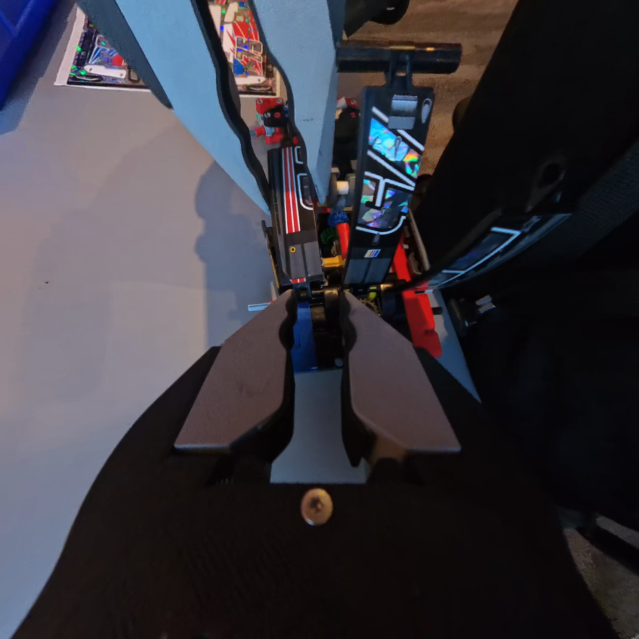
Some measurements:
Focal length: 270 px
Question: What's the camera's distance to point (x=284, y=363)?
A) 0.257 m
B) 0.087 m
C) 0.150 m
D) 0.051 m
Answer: B

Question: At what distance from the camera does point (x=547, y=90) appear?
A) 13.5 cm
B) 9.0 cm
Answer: A

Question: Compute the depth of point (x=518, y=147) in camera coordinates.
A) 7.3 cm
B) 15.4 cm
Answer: B

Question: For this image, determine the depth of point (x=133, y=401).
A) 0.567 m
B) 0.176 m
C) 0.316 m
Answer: B

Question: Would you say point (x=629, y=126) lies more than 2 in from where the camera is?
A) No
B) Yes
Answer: B

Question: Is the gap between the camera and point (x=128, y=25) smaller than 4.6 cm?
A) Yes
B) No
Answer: B

